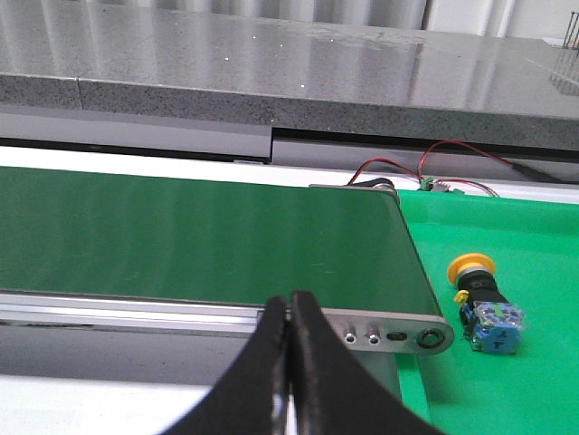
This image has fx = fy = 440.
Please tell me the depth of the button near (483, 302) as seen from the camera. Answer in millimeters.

320 millimeters

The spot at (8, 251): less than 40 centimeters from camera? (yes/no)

yes

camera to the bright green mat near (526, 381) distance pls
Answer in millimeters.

297 millimeters

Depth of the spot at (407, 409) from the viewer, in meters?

0.067 meters

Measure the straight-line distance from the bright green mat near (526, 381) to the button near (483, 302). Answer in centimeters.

5.6 centimeters

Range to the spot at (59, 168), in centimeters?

51.4 centimeters

